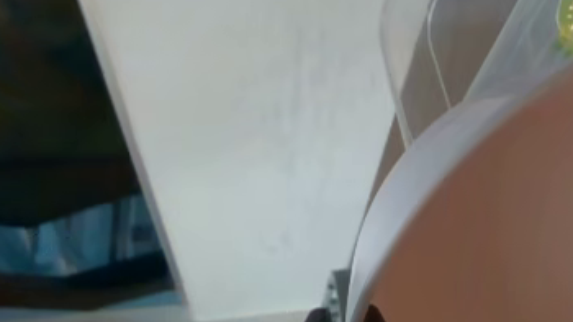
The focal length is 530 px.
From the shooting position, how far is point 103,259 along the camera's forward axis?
129.8cm

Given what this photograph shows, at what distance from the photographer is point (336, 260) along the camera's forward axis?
112.0 cm

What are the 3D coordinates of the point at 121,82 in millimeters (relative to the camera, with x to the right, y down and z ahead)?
(-193, -94, 649)

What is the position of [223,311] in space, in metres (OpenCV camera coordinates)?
(-0.146, 0.357, 1.283)

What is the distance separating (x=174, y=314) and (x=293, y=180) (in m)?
0.650

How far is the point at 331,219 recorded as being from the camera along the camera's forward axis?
0.966 m

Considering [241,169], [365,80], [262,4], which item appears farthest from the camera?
[241,169]

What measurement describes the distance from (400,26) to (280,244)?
72.4 centimetres

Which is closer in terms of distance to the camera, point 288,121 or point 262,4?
point 262,4

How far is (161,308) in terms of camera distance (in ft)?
4.349

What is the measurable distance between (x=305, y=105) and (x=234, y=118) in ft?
0.312

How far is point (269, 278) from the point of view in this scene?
1155 mm

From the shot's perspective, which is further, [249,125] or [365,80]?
[249,125]

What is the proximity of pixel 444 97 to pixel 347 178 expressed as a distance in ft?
1.744

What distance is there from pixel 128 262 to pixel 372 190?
683 millimetres

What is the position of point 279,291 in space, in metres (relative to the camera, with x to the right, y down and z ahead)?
(-0.014, 0.299, 1.224)

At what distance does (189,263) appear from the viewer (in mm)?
1059

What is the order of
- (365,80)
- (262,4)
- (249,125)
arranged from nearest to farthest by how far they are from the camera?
(262,4) < (365,80) < (249,125)

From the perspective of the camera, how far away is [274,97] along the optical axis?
68.6 centimetres

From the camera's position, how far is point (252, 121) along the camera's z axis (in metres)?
0.720

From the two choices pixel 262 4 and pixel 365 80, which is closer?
pixel 262 4

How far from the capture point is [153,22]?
57.8cm

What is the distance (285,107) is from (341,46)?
0.122 meters
